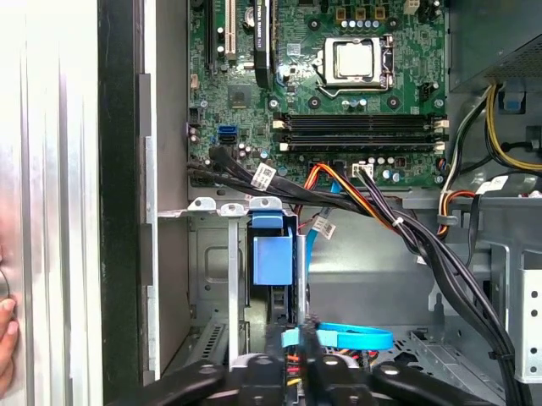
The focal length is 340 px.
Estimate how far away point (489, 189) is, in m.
0.249
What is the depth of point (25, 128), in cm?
34.0
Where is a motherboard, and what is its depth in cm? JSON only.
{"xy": [301, 84], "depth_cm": 31.7}
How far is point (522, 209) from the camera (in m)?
0.217
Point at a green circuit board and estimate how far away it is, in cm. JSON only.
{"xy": [418, 52], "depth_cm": 31.6}
